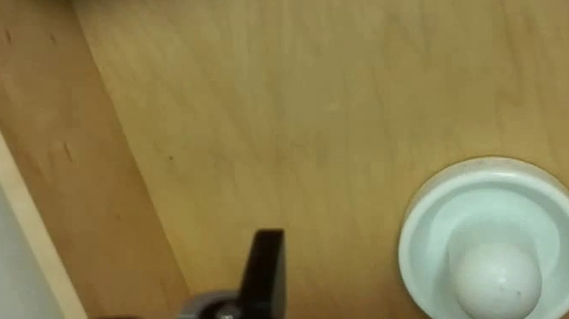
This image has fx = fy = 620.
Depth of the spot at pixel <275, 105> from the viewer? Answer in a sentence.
The depth is 347mm.
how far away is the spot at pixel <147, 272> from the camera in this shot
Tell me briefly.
Close to 360mm.
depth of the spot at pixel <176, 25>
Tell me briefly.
Maybe 347mm.
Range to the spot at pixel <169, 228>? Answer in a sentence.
The camera is 387mm from the spot at pixel <169, 228>.
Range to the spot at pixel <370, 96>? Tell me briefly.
Looks like 333mm.
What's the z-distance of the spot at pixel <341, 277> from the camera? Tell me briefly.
Approximately 371mm.
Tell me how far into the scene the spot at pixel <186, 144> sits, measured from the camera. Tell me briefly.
Looks like 367mm.
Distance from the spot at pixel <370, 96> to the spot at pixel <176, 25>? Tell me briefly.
Roughly 112mm.
